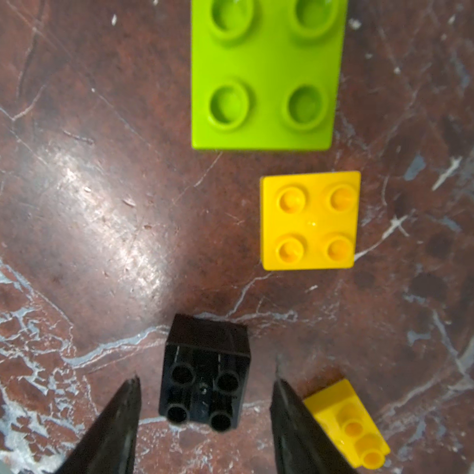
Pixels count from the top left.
What's the camera's distance to the bricks? Tell me briefly. Answer: About 9.3 centimeters from the camera.
how far sideways is the bricks from the tool tip
Tell me briefly. Answer: Roughly 3.6 centimeters to the right for the bricks.
The bricks - up or down from the tool axis in the wrist image? Tell me briefly. Answer: I'd say up.
